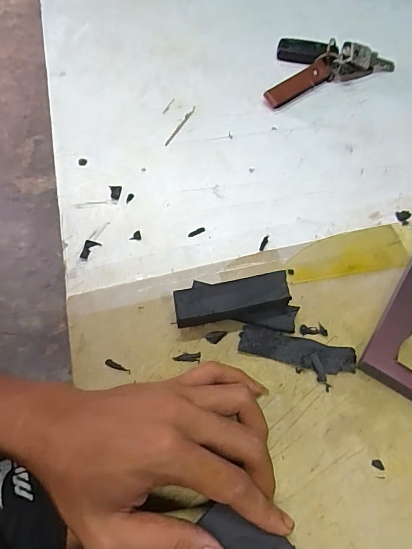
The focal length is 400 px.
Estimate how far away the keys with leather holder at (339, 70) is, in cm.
42.5
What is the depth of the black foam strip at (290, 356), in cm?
28.8
